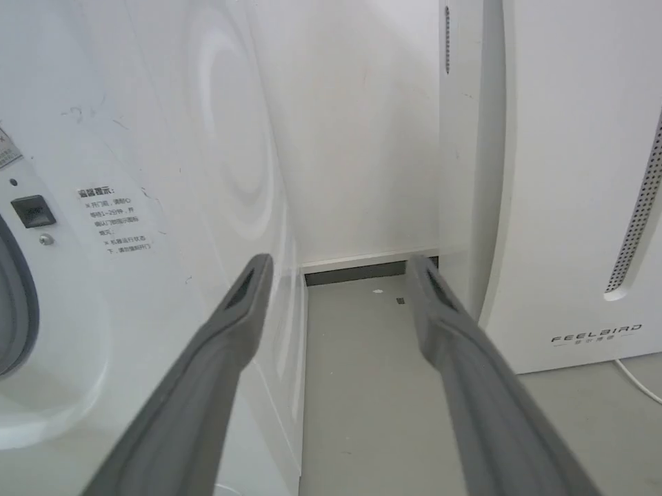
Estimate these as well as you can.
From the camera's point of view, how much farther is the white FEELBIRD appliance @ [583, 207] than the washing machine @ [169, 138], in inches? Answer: 6.1
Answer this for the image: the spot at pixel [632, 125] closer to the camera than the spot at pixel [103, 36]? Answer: No.
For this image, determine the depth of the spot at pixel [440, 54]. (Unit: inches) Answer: 18.4
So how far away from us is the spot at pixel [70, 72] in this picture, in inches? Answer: 6.7
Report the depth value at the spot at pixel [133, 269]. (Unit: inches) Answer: 9.2
